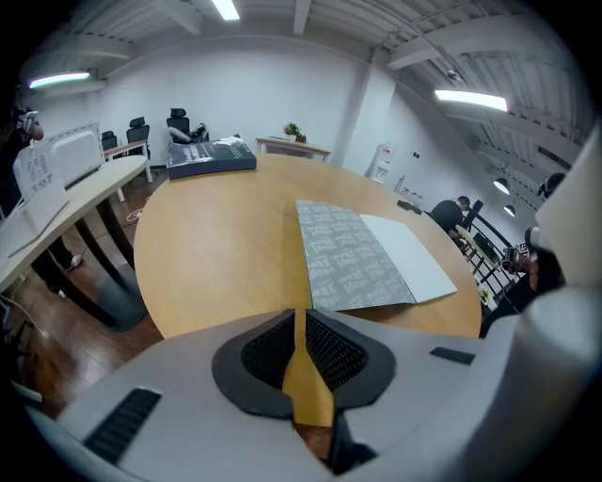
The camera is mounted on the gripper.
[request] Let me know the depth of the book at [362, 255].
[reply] 0.19 m
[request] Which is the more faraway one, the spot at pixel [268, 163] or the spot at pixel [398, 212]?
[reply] the spot at pixel [268, 163]
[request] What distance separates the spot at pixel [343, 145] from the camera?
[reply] 2.49 m
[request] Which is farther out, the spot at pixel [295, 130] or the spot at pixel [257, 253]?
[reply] the spot at pixel [295, 130]
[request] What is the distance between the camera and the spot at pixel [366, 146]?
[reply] 2.33 m
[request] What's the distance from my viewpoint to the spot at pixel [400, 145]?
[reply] 2.44 m
